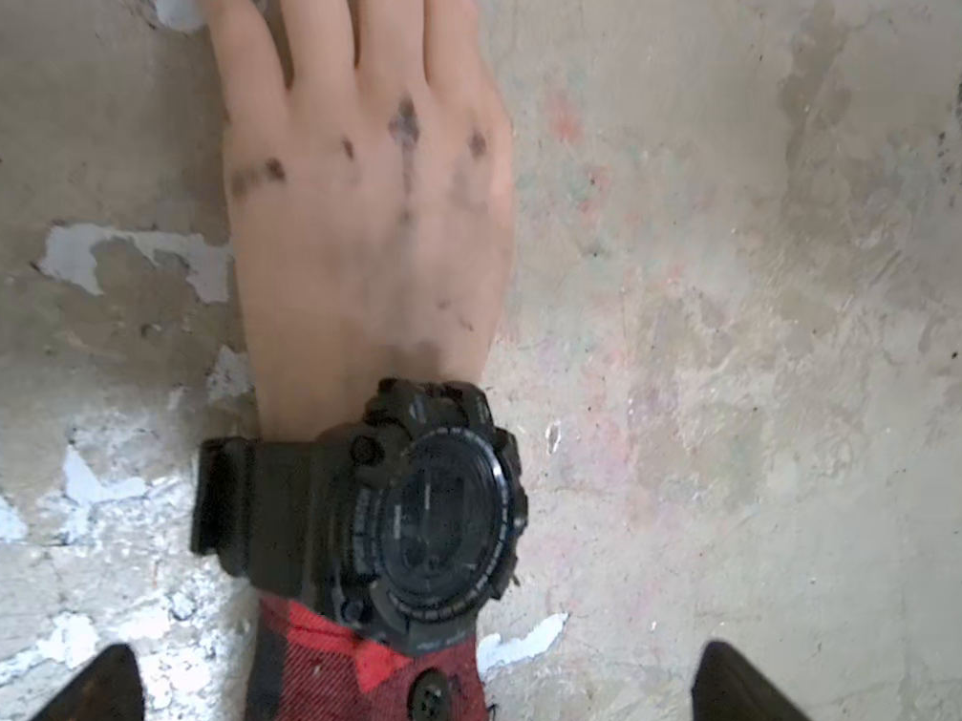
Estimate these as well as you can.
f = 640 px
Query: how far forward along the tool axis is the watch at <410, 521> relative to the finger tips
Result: 4.0 centimeters.
